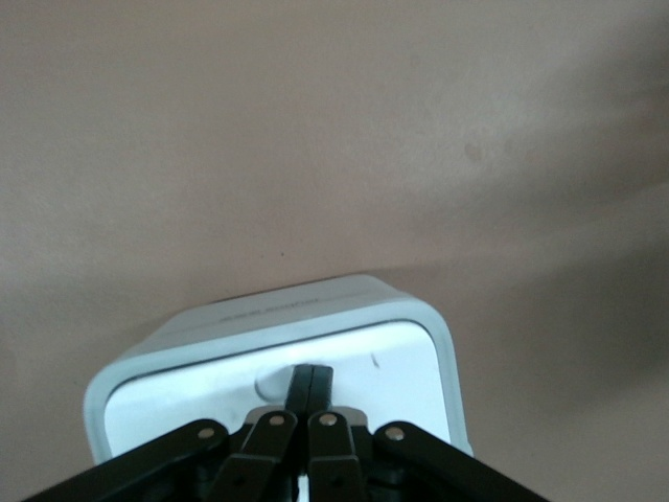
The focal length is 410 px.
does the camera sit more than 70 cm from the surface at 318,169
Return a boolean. false
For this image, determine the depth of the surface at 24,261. 25.3 cm
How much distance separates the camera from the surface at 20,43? 24.1 cm
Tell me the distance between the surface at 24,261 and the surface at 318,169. 19.5 cm
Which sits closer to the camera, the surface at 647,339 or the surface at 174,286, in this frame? the surface at 174,286
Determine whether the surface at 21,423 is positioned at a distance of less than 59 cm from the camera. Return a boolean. true
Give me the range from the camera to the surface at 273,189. 26.5 cm
